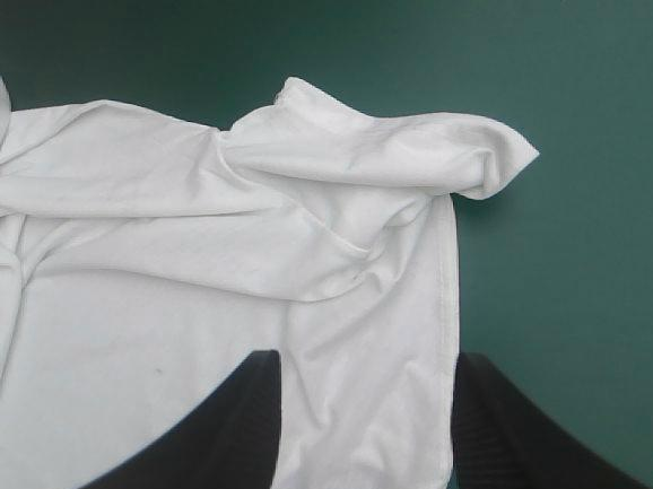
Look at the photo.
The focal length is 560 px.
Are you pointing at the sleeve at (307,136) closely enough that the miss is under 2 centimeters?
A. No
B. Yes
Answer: A.
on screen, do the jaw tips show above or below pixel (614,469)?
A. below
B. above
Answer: B.
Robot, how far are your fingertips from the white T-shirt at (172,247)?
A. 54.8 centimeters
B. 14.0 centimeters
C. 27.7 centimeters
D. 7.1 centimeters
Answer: C.
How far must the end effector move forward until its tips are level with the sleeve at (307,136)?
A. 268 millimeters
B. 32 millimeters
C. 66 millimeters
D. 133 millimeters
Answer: A.
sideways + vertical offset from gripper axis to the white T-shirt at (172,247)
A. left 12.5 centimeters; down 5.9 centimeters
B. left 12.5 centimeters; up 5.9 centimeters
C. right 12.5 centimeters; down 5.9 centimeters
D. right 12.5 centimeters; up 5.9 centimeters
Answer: A.
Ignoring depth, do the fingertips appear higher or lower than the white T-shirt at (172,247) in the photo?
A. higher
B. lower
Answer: B.
